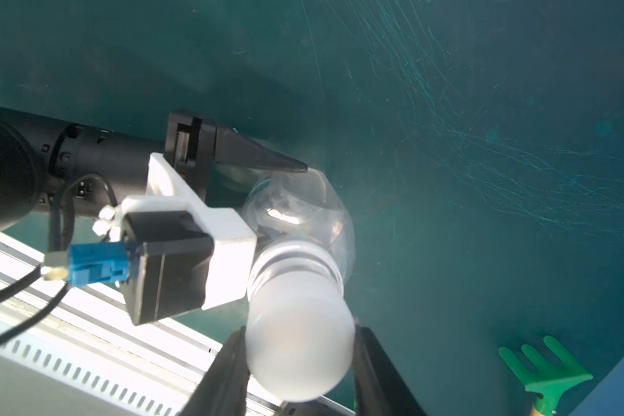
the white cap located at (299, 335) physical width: 0.037 metres
